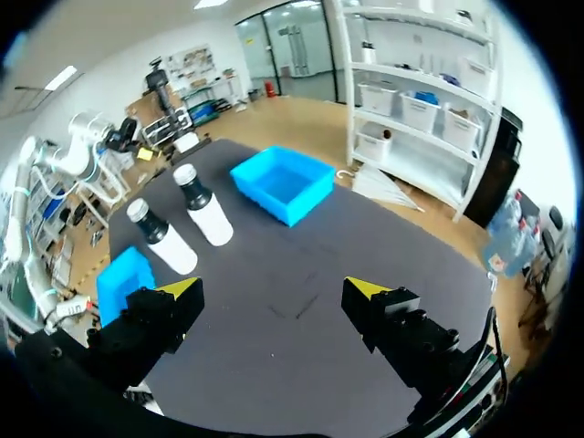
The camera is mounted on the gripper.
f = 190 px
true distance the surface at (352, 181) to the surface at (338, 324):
1.5m.
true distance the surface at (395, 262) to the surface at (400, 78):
1.6m.
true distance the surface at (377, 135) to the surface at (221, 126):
2.8m.
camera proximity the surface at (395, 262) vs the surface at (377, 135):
The surface at (395, 262).
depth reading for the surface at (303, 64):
3.0m.
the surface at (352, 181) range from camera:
1.6m.
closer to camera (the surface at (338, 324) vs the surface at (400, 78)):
The surface at (338, 324).
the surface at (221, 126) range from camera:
3.2m.
